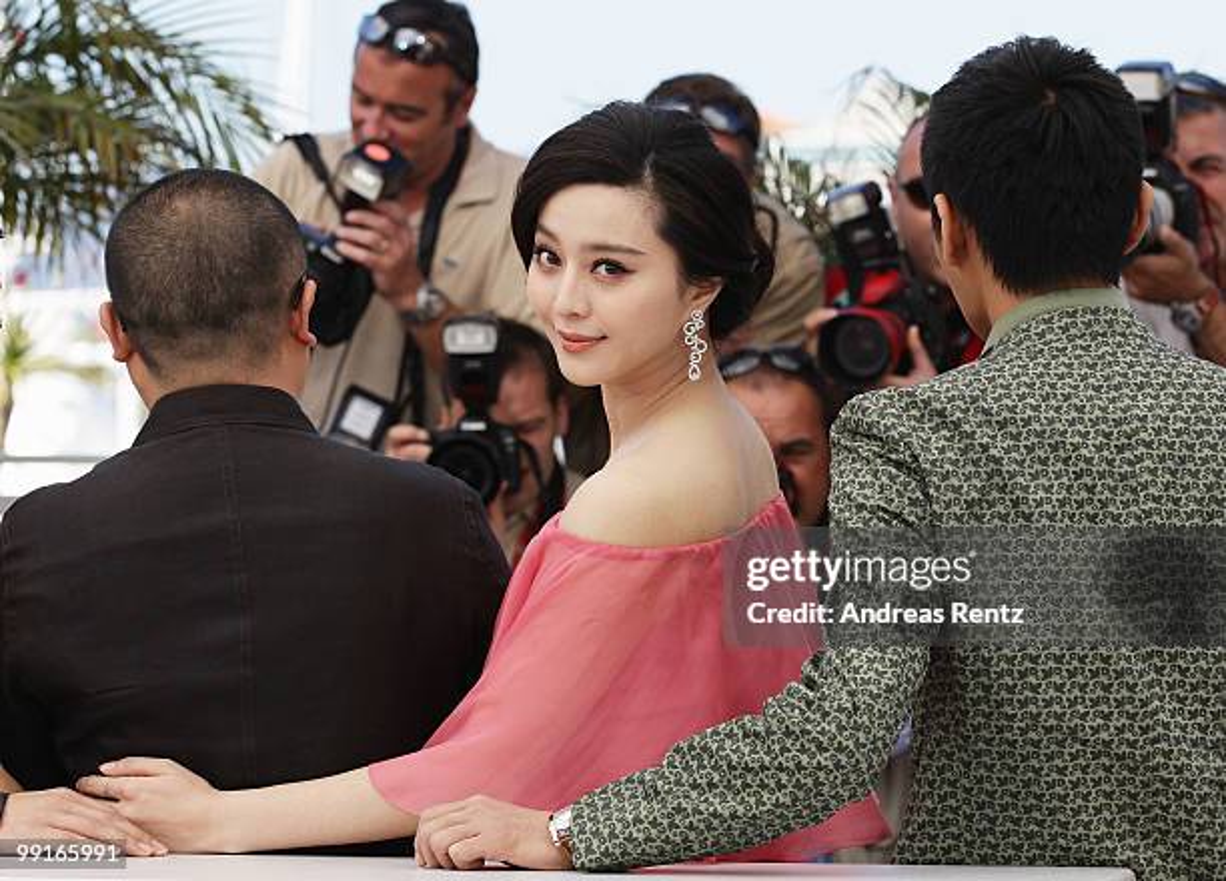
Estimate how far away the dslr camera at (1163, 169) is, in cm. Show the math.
Opposite edges: (1131, 61), (1157, 252)
True size ≈ 34.8 cm
Apparent size = sqrt((1157 - 1131)^2 + (252 - 61)^2) = 193 px
Focal length ≈ 3370 px
Depth = focal length * true size / apparent size = 3370 * 34.8 / 193 = 607.6 cm
